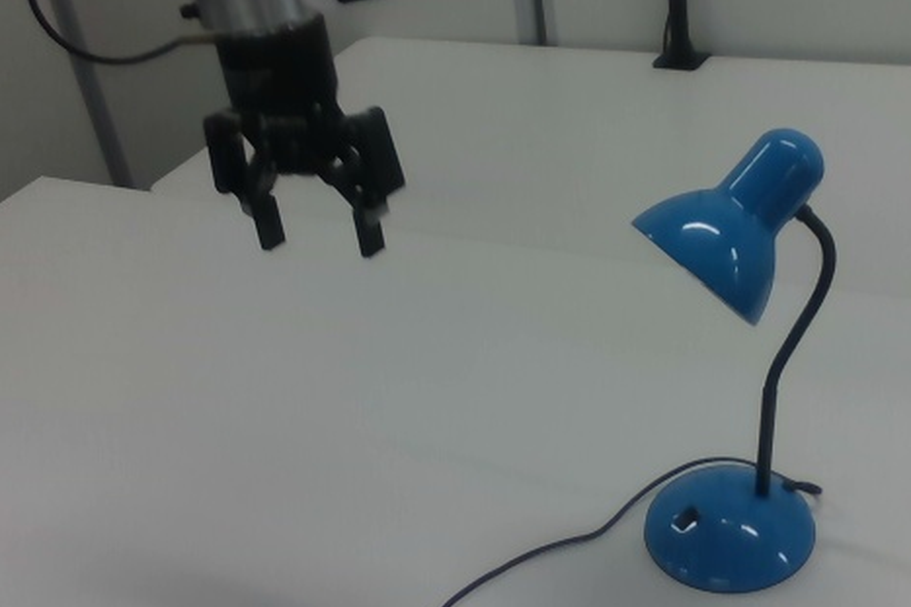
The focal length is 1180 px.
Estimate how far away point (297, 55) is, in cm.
77.1
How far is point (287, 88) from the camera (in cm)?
77.5
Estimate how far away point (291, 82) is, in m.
0.775
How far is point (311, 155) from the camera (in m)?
0.803
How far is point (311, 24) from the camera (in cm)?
80.3
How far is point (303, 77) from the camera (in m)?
0.777
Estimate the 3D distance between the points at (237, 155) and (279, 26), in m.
0.128
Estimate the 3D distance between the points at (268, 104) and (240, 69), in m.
0.028
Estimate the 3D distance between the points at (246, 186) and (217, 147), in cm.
3.4
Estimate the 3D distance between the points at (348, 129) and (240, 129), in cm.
10.2
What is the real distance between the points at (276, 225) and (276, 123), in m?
0.093
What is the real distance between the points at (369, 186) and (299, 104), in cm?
7.1
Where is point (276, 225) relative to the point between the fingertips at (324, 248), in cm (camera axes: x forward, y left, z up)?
1.8, 3.9, 1.8
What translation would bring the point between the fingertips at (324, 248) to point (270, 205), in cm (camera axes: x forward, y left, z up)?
1.1, 4.2, 3.2
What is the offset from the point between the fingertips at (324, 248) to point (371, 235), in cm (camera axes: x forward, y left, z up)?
-3.8, -3.8, 0.8
